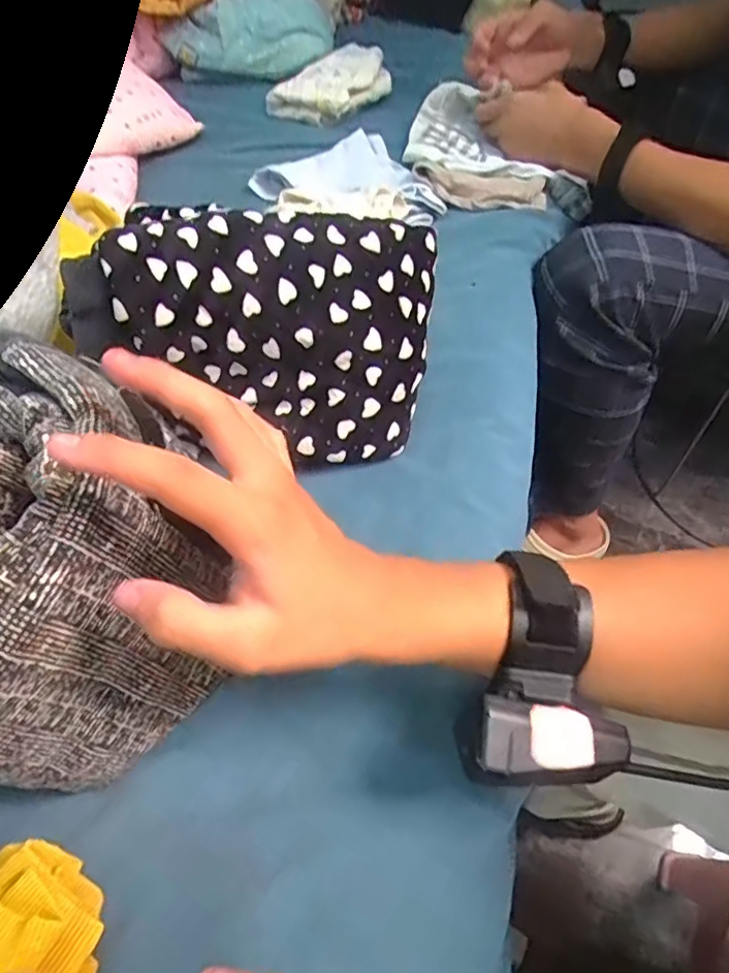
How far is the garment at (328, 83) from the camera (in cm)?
77.1
